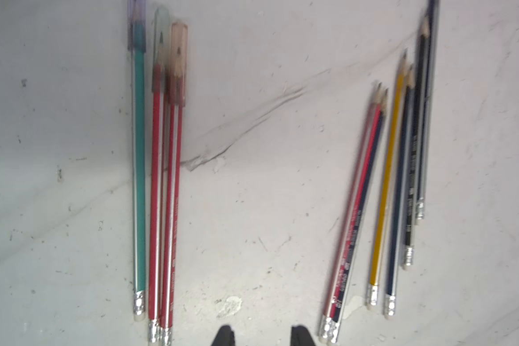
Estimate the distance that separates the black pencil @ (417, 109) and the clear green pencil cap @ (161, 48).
~0.189m
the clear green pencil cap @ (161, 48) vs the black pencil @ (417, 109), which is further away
the black pencil
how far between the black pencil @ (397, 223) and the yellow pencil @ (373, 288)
~0.051m
